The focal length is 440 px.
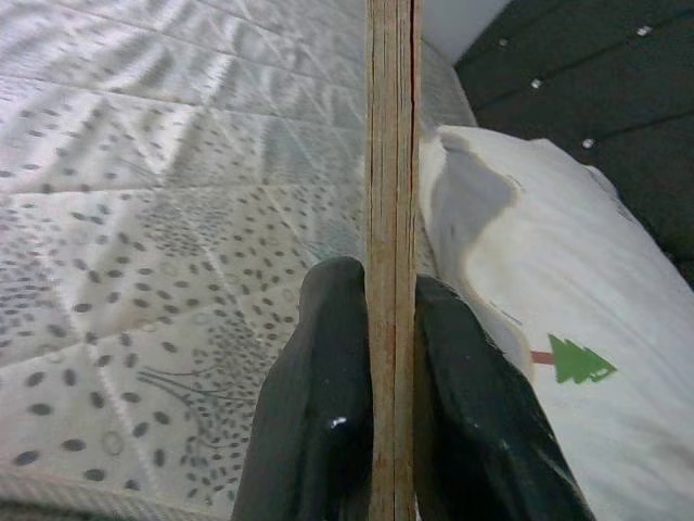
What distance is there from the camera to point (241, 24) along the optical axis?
1.910 feet

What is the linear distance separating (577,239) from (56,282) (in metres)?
0.425

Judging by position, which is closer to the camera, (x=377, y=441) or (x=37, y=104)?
(x=377, y=441)

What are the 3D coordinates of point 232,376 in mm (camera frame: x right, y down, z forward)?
(-73, 71, 270)

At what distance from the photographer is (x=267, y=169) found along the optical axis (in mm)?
424

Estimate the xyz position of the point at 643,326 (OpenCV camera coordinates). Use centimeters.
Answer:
(23.8, 5.4, 36.0)

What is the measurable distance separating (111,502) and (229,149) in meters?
0.294

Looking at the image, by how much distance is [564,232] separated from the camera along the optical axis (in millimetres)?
435

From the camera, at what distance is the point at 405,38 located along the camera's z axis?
81 mm

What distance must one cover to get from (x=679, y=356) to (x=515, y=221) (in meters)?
0.179

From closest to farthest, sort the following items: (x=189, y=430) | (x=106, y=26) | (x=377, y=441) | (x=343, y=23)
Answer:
(x=377, y=441), (x=189, y=430), (x=106, y=26), (x=343, y=23)

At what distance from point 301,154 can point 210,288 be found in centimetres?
23.2

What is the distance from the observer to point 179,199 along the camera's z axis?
328mm

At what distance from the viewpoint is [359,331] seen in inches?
2.68

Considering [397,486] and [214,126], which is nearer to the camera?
[397,486]

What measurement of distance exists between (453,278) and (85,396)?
35.1cm

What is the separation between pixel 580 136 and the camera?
812mm

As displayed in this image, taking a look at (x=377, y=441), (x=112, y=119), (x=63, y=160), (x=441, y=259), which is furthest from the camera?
(x=441, y=259)

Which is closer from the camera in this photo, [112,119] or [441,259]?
[112,119]

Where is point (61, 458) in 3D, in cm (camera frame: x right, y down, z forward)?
(-12.7, 8.7, 19.3)

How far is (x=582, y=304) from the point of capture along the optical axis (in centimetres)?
37.3

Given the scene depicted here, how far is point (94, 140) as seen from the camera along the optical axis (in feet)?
1.013

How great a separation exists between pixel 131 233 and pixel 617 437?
0.355m
